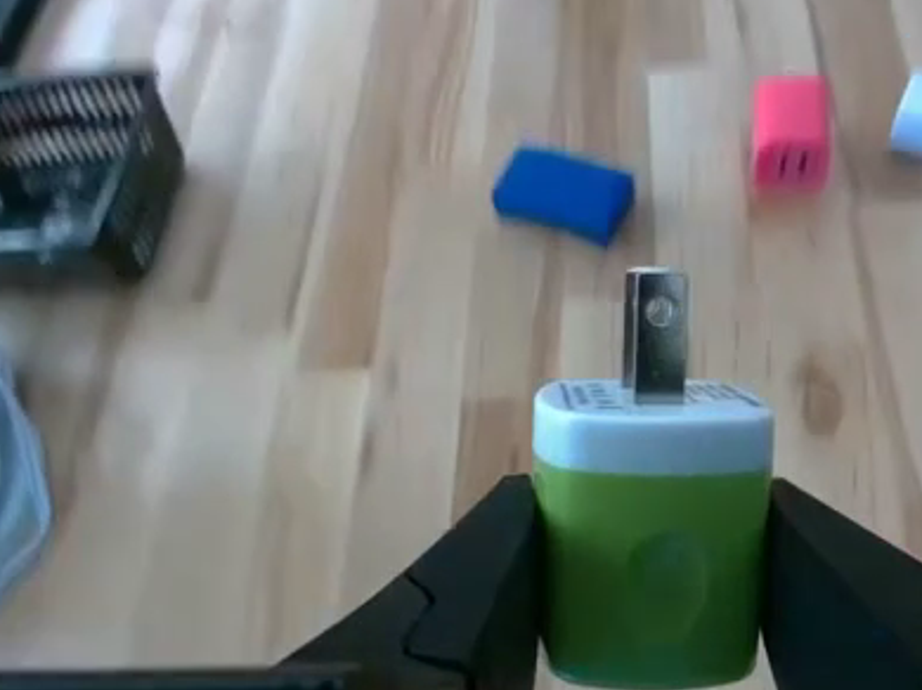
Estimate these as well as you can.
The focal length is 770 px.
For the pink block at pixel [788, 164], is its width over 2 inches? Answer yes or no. no
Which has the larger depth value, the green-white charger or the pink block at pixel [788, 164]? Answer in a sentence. The pink block is more distant.
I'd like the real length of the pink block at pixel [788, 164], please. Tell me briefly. Around 1.9 inches long.
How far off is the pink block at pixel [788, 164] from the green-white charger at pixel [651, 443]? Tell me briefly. Straight line: 11.8 inches.
